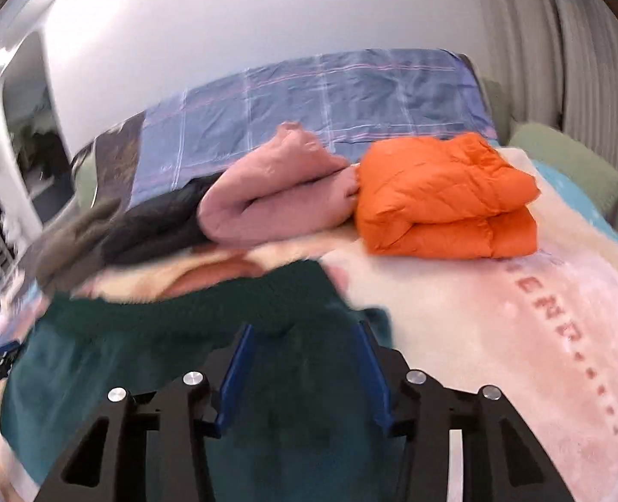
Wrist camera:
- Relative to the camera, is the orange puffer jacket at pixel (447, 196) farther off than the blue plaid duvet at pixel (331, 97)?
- No.
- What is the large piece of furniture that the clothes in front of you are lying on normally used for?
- Sleeping or resting
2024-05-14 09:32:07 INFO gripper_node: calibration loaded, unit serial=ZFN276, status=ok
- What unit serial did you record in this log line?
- ZFN276
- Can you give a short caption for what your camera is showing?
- Folded clothes laid out on a bed
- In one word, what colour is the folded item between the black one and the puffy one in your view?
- Pink
